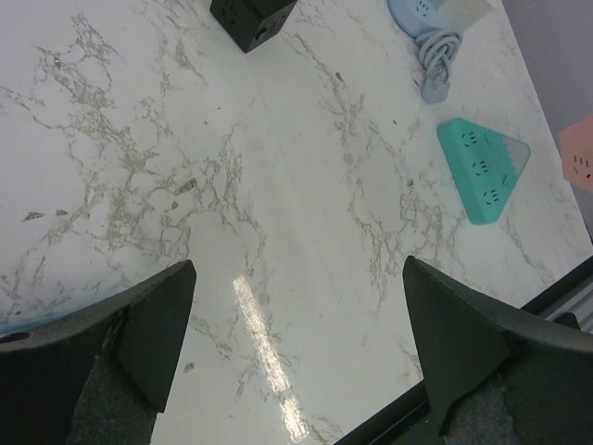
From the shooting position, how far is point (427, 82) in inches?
19.69

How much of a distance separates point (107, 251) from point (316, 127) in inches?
10.15

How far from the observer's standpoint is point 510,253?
0.537 metres

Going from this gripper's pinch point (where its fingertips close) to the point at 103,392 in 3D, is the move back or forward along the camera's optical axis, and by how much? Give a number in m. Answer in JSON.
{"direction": "back", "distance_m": 0.065}

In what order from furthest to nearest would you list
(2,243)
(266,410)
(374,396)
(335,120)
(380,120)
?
(380,120)
(335,120)
(374,396)
(266,410)
(2,243)

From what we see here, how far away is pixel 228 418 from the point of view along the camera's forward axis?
0.335 m

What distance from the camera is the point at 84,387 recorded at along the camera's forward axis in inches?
3.05

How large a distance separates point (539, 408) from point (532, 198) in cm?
61.7

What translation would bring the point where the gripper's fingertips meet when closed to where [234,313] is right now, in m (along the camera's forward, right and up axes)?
(0.204, -0.064, -0.069)

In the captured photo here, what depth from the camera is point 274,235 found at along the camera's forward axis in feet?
1.257

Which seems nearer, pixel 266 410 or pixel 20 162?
pixel 20 162

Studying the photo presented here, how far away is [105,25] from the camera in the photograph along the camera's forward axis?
34.4cm

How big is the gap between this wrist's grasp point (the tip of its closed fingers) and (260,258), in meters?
0.228

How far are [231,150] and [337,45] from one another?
0.209m

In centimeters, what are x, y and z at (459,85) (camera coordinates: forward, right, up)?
(54.8, 23.9, 21.0)

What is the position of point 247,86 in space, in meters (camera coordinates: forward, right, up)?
(0.398, -0.059, 0.150)

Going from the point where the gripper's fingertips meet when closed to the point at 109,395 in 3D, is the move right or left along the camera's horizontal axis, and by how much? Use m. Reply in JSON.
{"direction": "left", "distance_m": 0.045}

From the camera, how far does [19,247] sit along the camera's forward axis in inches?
11.37

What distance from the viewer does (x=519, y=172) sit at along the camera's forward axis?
0.505 m

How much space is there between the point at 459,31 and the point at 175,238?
0.452 meters

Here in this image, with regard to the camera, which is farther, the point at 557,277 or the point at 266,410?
the point at 557,277

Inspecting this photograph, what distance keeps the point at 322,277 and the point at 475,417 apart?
1.034ft

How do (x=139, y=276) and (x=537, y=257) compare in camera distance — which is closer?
(x=139, y=276)

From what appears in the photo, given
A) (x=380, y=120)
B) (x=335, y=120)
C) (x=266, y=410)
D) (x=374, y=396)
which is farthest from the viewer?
(x=380, y=120)

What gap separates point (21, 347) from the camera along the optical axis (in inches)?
2.67

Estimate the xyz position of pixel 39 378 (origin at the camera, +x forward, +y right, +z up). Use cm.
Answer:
(6.5, -4.7, -2.8)

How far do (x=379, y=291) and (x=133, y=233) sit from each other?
0.273 m
